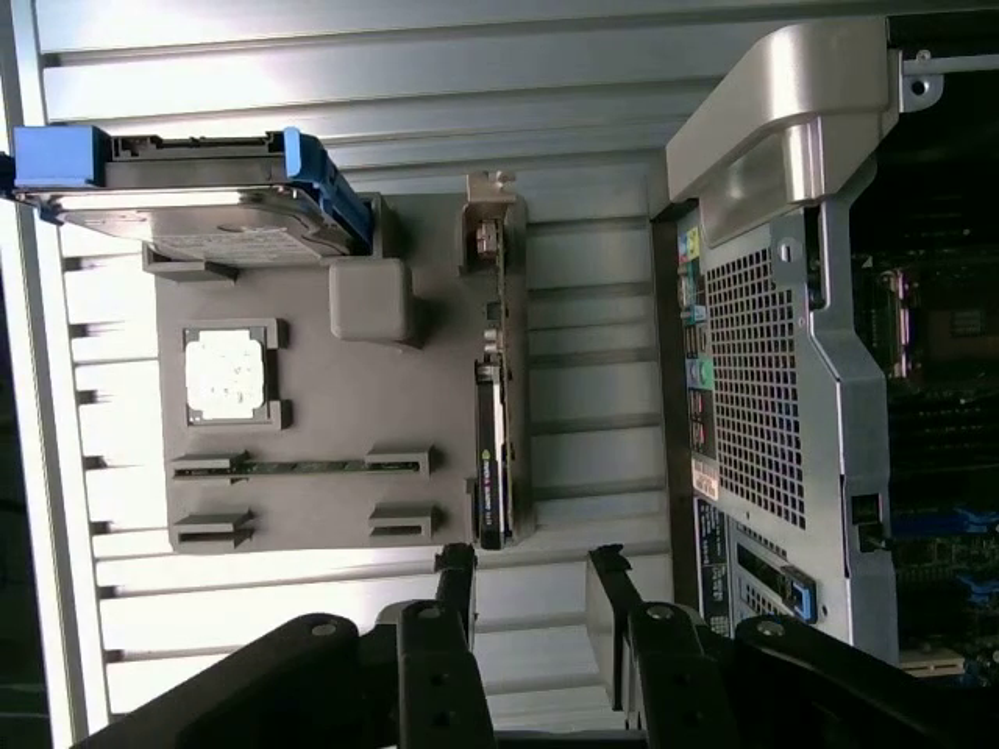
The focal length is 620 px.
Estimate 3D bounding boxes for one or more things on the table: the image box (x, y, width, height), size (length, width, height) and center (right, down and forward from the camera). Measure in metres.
- silver computer case: [667, 19, 232, 643]; [0.211, 0.043, 0.169]; [0.118, -0.011, 0.286] m

